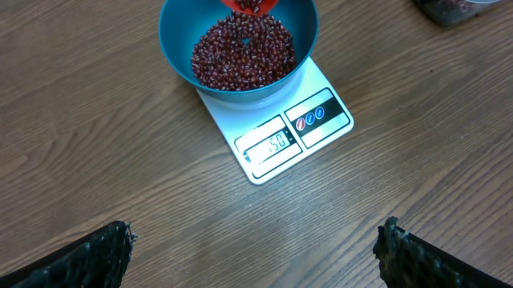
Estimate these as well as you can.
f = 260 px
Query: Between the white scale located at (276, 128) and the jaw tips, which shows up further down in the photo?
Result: The jaw tips.
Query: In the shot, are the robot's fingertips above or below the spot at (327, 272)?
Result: Above.
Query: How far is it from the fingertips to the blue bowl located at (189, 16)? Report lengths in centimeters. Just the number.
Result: 30
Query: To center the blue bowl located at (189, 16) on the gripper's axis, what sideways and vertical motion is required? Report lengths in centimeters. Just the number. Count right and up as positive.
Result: [-8, 7]
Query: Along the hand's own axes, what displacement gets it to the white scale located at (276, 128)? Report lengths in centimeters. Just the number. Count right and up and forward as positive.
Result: [2, -5, 23]
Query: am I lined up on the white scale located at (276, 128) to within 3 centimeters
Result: No.
